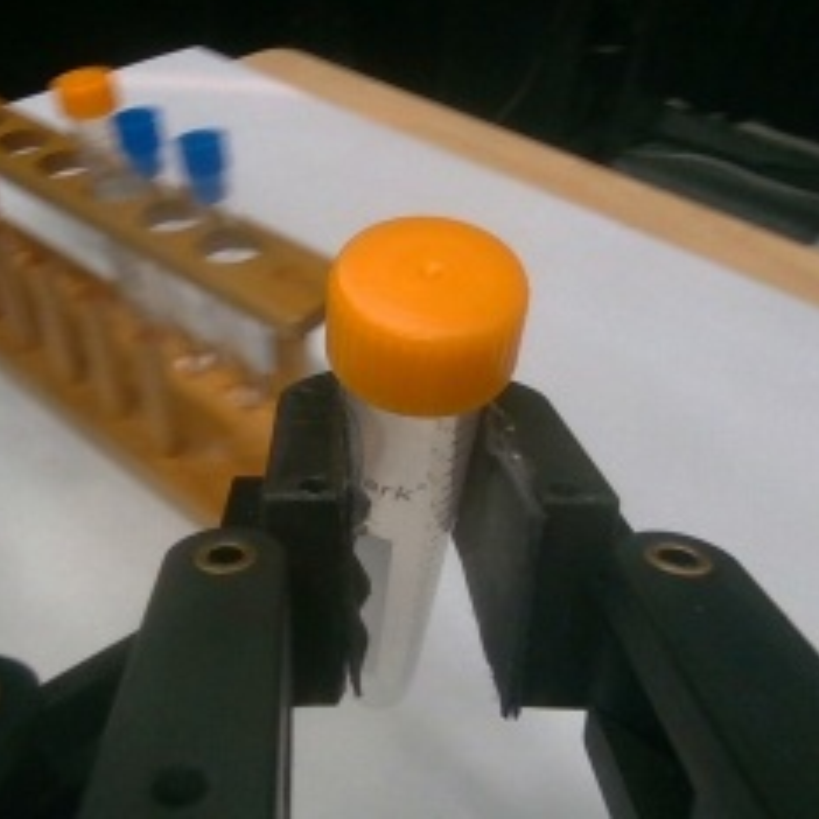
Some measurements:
**Question:** which is deeper the wooden rack located at [117, 243] or the orange cap located at [425, 313]
**Answer:** The wooden rack.

**Question:** How long would a straight line from the wooden rack located at [117, 243] to the orange cap located at [425, 313] be? Answer in millimeters.
**Answer:** About 233 mm.

**Question:** Grasp planning: width of the orange cap located at [425, 313]? Answer in millimeters.
**Answer:** About 17 mm.

